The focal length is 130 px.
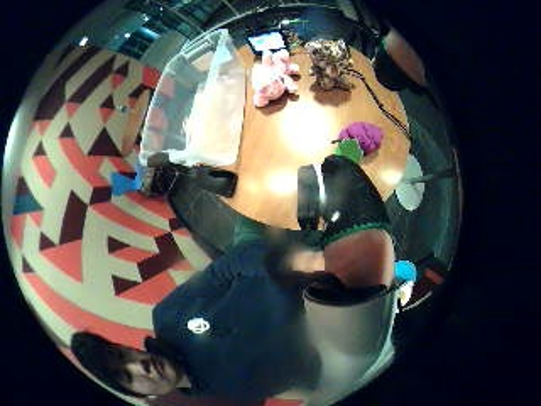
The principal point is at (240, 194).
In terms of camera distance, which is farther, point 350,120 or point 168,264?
point 168,264

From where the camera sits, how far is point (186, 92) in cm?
43.5

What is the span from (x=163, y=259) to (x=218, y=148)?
4.688 feet

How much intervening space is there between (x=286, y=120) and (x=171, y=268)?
4.890 feet

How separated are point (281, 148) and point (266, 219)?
0.189 metres

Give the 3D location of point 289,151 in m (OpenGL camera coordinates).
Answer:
(0.125, 0.108, -0.308)

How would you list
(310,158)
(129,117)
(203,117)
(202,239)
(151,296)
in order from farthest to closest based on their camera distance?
1. (202,239)
2. (129,117)
3. (151,296)
4. (310,158)
5. (203,117)

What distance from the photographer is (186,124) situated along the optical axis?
18.48 inches

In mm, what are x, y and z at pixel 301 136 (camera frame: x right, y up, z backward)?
(154, 145, -292)

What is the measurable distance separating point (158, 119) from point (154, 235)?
5.138 ft

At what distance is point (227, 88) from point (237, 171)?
227mm

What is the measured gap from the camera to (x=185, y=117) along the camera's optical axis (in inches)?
18.03

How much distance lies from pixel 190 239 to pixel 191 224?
255 millimetres

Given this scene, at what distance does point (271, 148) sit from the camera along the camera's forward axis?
0.331 meters

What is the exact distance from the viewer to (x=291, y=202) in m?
0.306

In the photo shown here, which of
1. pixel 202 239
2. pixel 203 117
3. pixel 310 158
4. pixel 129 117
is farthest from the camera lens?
pixel 202 239

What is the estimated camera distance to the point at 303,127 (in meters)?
0.289

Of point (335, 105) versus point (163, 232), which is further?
point (163, 232)

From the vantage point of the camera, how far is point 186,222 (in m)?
1.958

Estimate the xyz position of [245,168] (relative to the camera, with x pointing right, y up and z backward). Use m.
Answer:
(0.018, 0.074, -0.367)

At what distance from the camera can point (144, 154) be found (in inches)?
14.01

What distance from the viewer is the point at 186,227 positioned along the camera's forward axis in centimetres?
193.8
